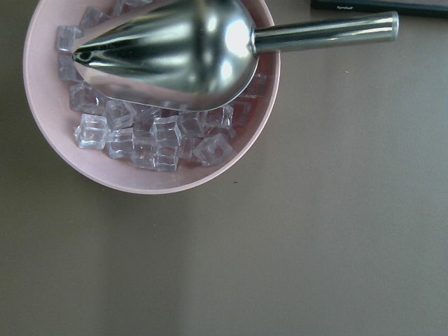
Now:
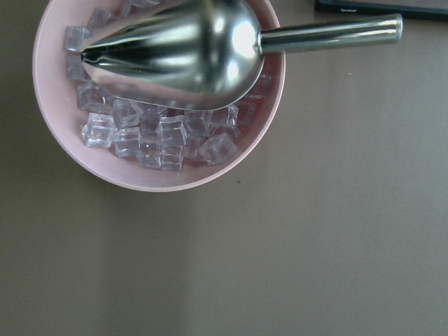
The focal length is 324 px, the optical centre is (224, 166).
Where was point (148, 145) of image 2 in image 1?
[142, 147]
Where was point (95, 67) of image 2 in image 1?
[87, 67]
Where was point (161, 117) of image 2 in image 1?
[155, 118]
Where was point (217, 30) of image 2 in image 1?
[210, 29]
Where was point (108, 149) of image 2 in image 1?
[102, 150]
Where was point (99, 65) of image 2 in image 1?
[90, 65]
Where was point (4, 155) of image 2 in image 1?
out of view
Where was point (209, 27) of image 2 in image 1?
[202, 26]
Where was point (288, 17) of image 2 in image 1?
[283, 15]
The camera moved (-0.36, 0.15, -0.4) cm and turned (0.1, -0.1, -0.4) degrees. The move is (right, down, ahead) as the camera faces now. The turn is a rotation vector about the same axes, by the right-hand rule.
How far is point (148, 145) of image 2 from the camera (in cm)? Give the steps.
In image 1: (142, 147)
Lens distortion: small
Without the rotation = (142, 147) rotated by (-0.1, 0.1, 0.4) degrees = (143, 147)
Parallax in x = 143 - 148 = -5 px, too small to triangulate
Estimated depth ≈ 30.1 cm
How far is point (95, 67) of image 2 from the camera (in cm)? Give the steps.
In image 1: (87, 67)
Lens distortion: small
Without the rotation = (87, 67) rotated by (-0.1, 0.1, 0.4) degrees = (88, 67)
Parallax in x = 88 - 95 = -7 px, too small to triangulate
Estimated depth ≈ 26.6 cm
